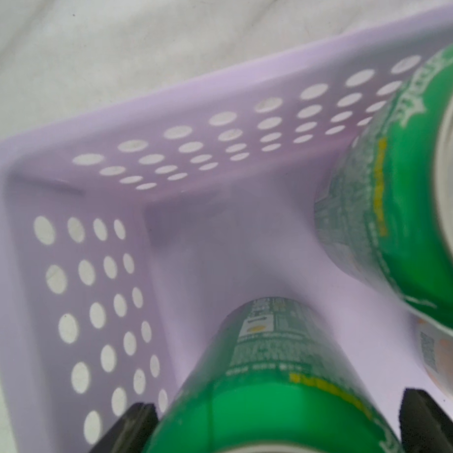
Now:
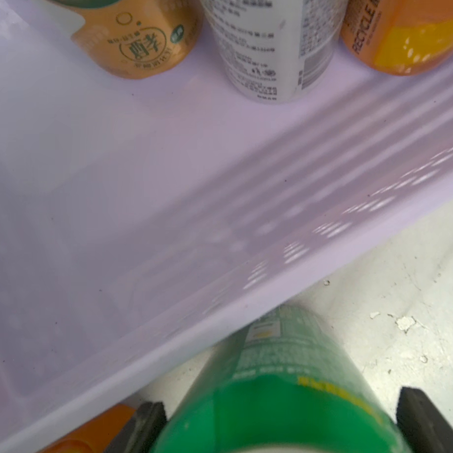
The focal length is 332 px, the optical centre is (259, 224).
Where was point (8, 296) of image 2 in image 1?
out of view
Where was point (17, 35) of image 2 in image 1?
[337, 309]
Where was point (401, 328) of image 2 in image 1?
out of view
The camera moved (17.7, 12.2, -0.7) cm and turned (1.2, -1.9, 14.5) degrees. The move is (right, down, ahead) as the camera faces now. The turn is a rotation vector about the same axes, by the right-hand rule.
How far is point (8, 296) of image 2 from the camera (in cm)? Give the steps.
Same point in image 1: out of view, so can't triangulate
Depth ≈ 16.9 cm
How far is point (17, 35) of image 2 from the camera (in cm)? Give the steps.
Same point in image 1: (337, 309)
Lens distortion: small, but non-square pixels can throw off triangulation
Depth ≈ 16.9 cm
